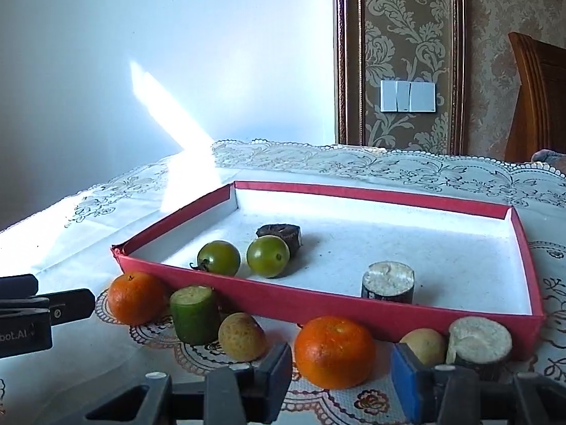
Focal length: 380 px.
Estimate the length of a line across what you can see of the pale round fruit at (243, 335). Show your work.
Real size ≈ 2.6 cm
Edge pixels: (224, 351), (258, 324)
Size in the image = √((258 - 224)² + (351 - 324)²) = 43 px
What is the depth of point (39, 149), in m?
0.786
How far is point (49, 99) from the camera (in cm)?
74.5
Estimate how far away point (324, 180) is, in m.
0.544
